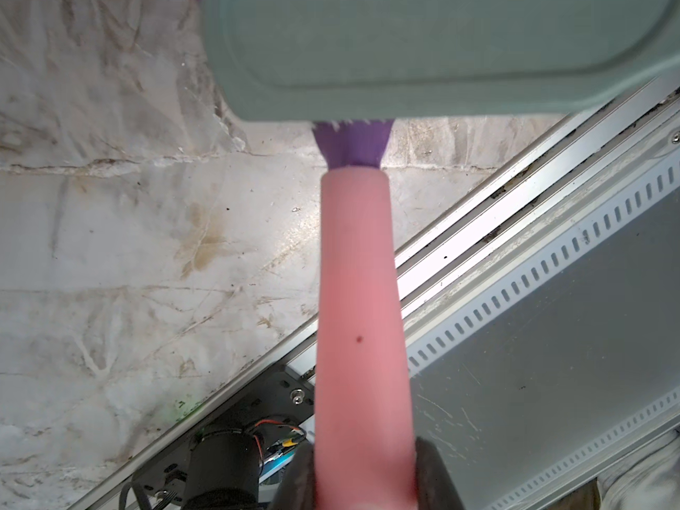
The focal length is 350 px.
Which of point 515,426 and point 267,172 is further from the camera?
point 515,426

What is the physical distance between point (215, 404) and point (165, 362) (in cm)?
6.4

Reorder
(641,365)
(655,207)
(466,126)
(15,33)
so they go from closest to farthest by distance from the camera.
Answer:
(15,33) < (466,126) < (655,207) < (641,365)

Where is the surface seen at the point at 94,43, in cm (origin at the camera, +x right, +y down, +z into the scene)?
(-13.1, -10.7, 20.3)

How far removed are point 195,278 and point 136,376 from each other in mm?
106

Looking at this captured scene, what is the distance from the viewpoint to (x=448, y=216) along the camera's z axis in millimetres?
285

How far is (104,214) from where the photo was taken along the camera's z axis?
245 millimetres

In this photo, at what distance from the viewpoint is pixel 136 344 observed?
296 millimetres

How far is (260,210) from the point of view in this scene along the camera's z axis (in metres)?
0.259

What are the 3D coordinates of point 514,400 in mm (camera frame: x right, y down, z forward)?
(216, 169, 415)

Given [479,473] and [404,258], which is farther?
[479,473]

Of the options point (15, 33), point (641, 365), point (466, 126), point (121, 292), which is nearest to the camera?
point (15, 33)

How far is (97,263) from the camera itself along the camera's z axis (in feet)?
0.854

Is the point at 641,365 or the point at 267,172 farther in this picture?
the point at 641,365

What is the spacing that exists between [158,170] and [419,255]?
0.661 ft

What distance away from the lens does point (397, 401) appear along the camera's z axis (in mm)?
81

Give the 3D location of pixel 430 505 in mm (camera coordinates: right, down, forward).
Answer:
(18, 47, 68)

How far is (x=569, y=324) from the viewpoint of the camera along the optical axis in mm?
367

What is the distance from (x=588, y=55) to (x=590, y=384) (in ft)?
1.653

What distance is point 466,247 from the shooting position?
0.301 meters

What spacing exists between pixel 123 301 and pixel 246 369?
0.112 metres

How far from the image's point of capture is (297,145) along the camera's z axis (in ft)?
0.793

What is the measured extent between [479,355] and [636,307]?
19.1 centimetres
